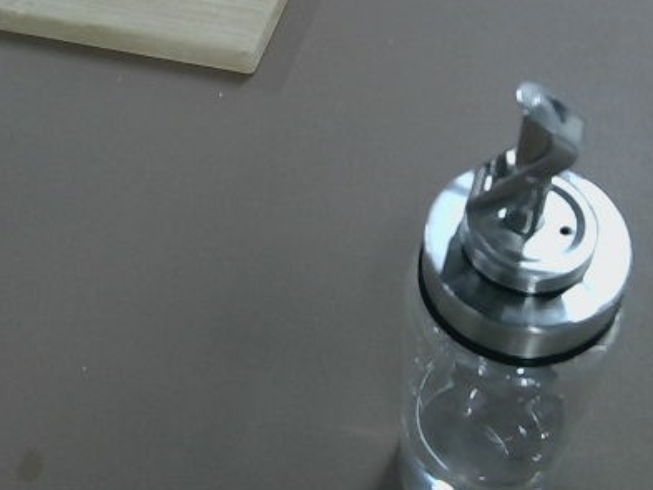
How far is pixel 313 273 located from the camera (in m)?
0.372

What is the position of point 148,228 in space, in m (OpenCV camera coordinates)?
(-0.087, -0.009, 0.391)

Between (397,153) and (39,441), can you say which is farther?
(397,153)

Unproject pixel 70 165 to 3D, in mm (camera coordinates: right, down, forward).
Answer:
(-133, -42, 414)

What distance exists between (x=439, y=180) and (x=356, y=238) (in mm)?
56

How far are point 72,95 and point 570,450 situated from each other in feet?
1.054

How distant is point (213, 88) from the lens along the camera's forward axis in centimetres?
43.9

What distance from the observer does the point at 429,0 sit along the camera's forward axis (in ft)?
1.540

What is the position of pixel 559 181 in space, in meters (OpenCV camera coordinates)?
(0.057, -0.015, 0.184)

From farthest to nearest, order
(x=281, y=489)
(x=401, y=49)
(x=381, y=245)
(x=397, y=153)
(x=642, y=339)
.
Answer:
(x=401, y=49), (x=397, y=153), (x=381, y=245), (x=642, y=339), (x=281, y=489)

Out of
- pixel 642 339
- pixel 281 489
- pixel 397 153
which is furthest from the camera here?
pixel 397 153

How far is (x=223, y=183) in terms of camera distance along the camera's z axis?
1.322 feet

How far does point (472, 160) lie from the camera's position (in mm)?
402

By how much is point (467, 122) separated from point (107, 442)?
239mm

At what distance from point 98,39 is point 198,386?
22.5 centimetres

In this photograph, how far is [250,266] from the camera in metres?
0.376

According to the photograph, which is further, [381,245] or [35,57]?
[35,57]

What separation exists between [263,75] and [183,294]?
5.64 inches

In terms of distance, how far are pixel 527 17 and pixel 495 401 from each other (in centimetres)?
32.4

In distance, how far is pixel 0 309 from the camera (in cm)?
37.2

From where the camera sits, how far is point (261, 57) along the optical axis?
0.445m

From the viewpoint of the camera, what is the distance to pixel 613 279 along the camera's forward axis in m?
0.177

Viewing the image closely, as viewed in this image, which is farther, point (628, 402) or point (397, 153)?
point (397, 153)
